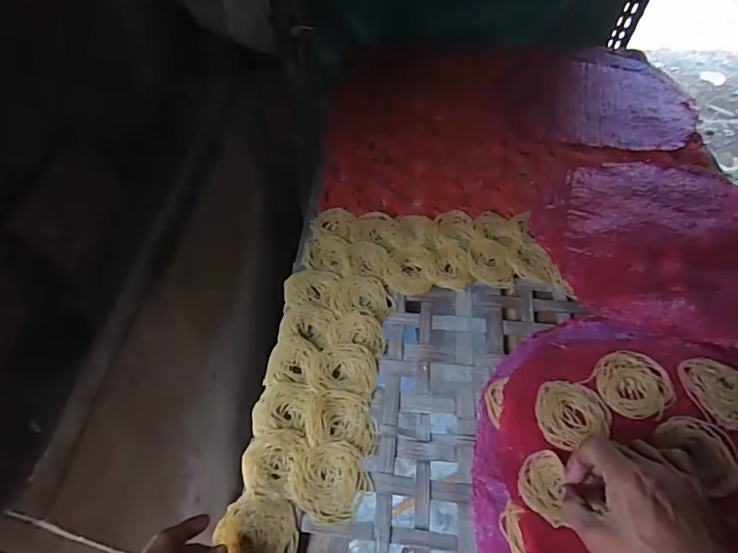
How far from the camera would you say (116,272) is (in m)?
0.72

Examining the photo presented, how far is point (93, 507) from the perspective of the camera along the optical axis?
655 mm

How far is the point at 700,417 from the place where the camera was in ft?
1.50

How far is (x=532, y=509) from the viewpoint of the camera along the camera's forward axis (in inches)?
16.24

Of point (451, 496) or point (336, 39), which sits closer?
point (451, 496)

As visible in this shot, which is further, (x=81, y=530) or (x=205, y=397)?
(x=205, y=397)

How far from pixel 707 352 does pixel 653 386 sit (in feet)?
0.27

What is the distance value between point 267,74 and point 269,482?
3.734 feet

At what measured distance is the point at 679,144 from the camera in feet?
2.36

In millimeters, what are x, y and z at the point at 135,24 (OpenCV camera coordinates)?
(-481, -518, 937)

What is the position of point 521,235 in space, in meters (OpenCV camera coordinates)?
(0.209, -0.056, 0.628)

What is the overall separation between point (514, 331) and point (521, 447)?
0.15 metres

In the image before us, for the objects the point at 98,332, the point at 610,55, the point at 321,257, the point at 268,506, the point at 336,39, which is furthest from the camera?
the point at 336,39

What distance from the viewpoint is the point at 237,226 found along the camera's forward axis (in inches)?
47.00

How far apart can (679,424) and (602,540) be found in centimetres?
17.8

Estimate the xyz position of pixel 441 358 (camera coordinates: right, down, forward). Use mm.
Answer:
(84, 95, 534)

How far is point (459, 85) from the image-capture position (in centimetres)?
84.9

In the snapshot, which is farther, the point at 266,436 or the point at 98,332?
the point at 98,332

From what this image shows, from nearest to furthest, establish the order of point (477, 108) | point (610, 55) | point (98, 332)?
point (98, 332) < point (477, 108) < point (610, 55)

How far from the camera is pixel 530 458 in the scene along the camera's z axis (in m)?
0.44

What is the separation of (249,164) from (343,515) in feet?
3.30

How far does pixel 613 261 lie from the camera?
59.3cm

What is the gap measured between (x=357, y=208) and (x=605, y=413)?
15.65 inches
